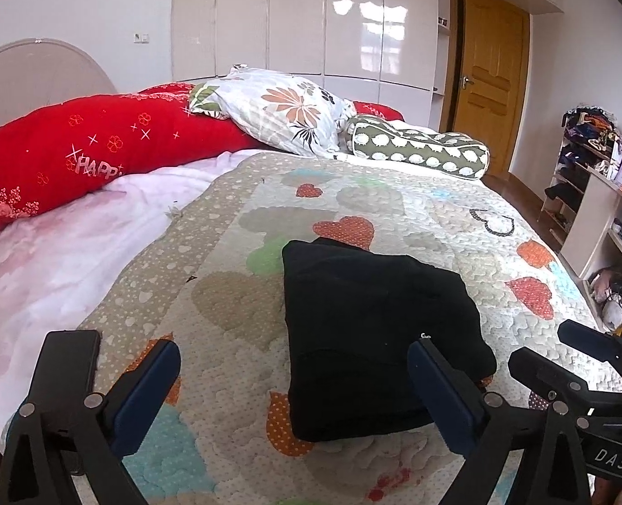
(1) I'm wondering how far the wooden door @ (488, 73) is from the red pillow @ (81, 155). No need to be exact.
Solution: 125 inches.
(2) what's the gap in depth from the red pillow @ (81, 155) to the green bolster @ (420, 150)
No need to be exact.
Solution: 9 inches.
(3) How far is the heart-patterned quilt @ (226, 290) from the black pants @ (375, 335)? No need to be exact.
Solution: 7 inches.
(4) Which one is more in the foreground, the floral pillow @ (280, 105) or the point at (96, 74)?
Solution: The floral pillow @ (280, 105).
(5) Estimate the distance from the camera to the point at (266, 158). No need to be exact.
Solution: 25 inches.
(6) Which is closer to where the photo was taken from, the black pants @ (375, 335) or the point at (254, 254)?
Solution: The black pants @ (375, 335).
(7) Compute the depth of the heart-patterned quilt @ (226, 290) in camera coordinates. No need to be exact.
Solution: 12 inches.
